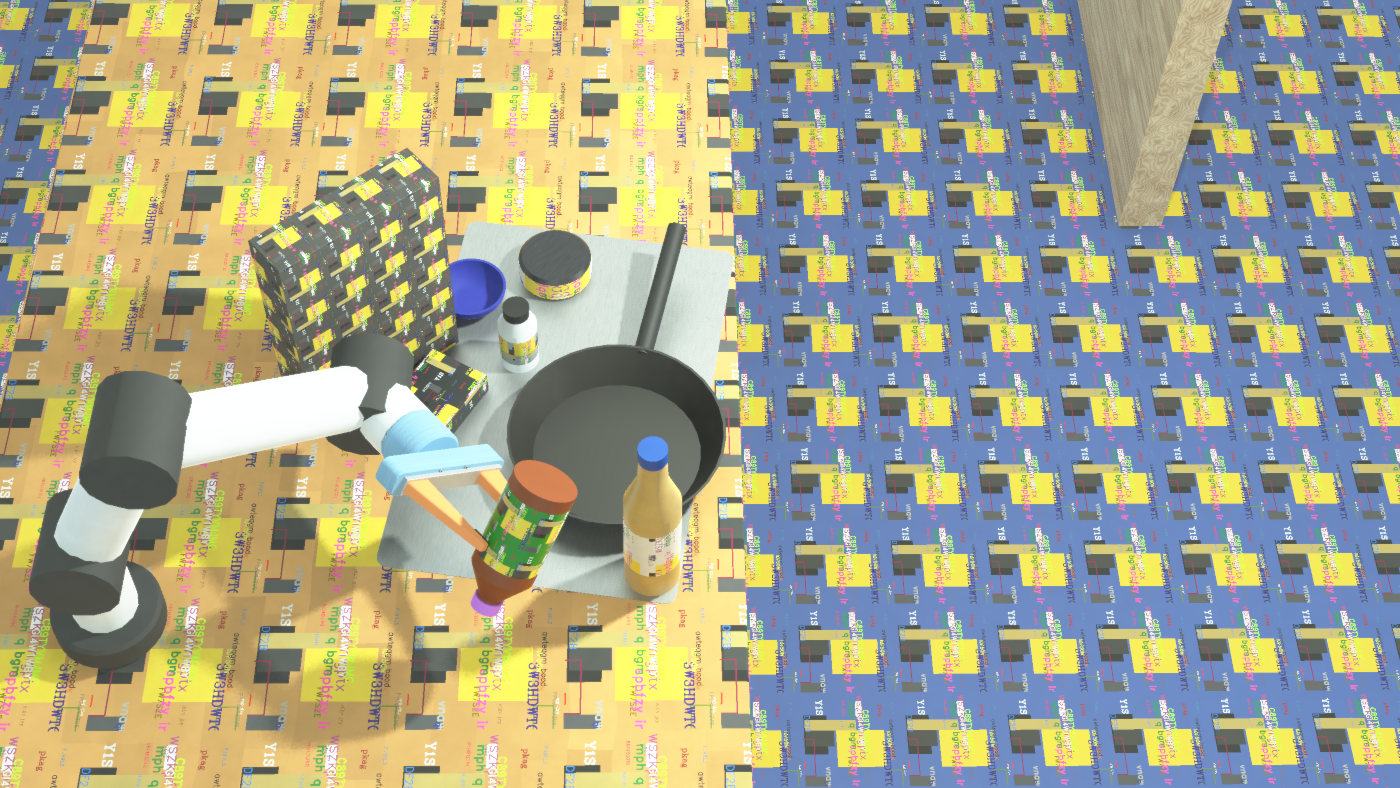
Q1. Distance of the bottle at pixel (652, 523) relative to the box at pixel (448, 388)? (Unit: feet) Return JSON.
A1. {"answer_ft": 1.2}

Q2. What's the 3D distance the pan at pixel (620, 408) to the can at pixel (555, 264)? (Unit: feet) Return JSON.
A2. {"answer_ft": 0.7}

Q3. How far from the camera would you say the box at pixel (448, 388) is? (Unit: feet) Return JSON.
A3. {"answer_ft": 7.4}

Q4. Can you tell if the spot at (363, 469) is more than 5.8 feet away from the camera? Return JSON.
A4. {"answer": true}

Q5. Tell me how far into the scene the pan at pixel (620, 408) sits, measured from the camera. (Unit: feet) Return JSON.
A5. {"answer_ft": 7.5}

